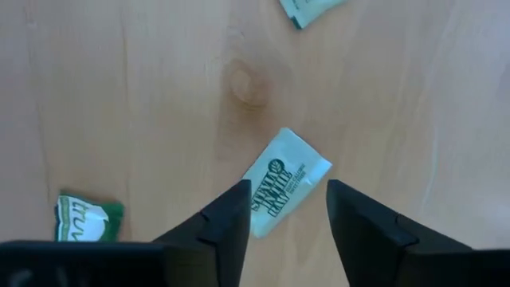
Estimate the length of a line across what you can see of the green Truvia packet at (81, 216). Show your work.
Physical size: about 3.9 cm
Endpoints: (56, 216), (123, 216)
Size in the image = 123 - 56 = 67 px
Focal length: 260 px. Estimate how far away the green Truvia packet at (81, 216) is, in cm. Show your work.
Distance = focal length * physical size / size in the image = 260 * 3.9 / 67 = 15.1 cm
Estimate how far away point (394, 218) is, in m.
0.071
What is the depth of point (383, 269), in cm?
6.4
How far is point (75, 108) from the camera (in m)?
0.134
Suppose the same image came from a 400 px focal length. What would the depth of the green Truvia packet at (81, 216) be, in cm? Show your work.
Distance = focal length * physical size / size in the image = 400 * 3.9 / 67 = 23.3 cm
